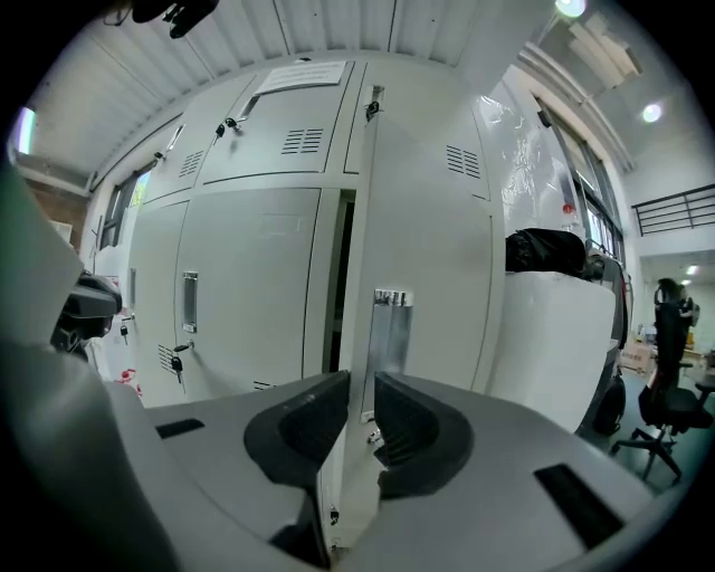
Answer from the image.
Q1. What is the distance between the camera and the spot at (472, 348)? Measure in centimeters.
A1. Roughly 24.5 centimeters from the viewpoint.

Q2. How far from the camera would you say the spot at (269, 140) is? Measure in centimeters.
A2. Somewhere near 24.1 centimeters.

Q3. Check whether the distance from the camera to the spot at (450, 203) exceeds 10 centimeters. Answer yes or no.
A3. yes

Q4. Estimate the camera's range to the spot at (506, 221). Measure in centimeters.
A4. About 25.4 centimeters from the camera.

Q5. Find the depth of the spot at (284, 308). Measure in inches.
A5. Depth: 9.4 inches.

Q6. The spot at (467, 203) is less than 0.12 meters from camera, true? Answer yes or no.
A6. no

